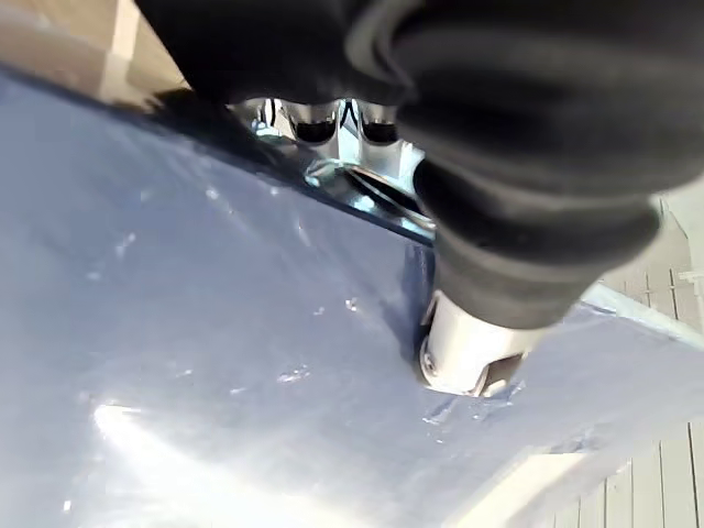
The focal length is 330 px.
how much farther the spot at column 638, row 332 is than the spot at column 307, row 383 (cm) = 3.1
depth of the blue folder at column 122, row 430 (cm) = 9.0
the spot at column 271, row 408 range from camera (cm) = 9.9
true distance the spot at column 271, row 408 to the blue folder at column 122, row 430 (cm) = 3.9
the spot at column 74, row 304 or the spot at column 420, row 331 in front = spot at column 74, row 304
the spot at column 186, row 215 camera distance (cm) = 7.0
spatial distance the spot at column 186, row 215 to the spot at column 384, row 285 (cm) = 5.0
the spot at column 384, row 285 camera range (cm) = 9.1
